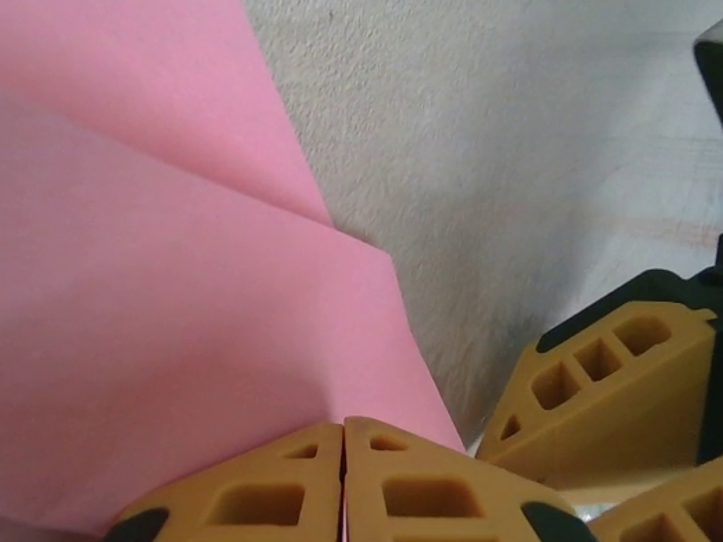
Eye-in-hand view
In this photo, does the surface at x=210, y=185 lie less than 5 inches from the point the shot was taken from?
Yes.
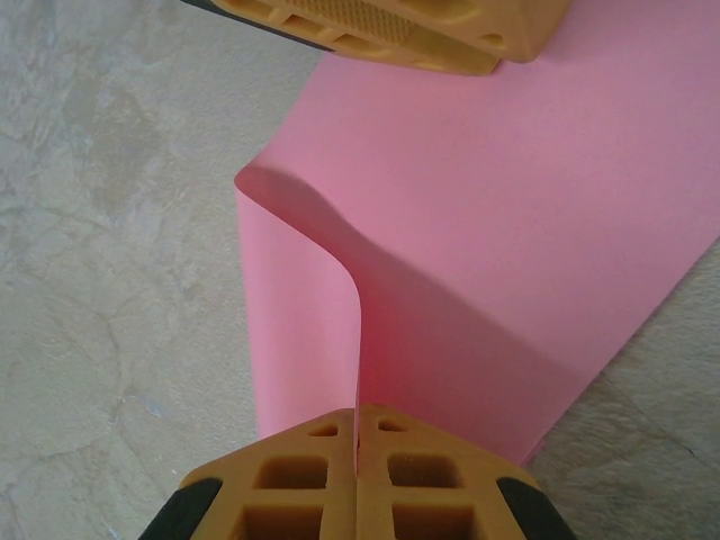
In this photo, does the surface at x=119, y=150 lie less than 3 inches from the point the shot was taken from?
No.
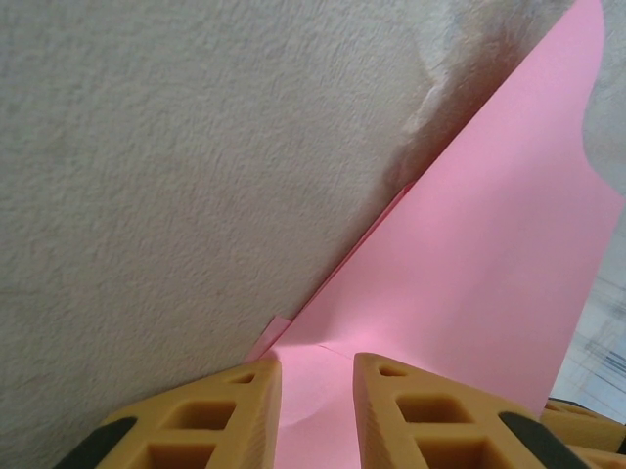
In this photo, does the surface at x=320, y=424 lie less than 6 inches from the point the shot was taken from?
Yes.
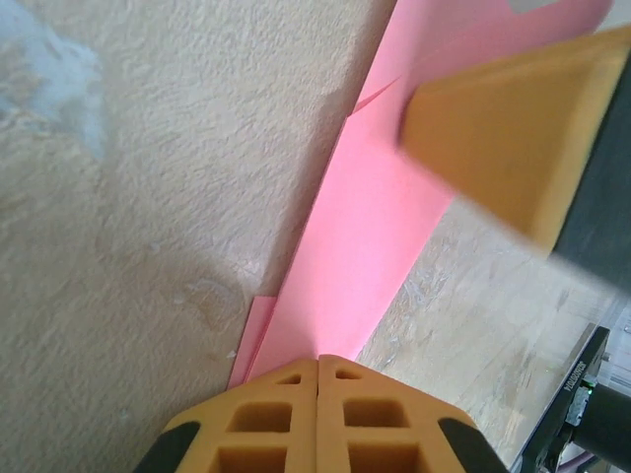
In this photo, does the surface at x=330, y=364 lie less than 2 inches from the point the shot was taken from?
No.
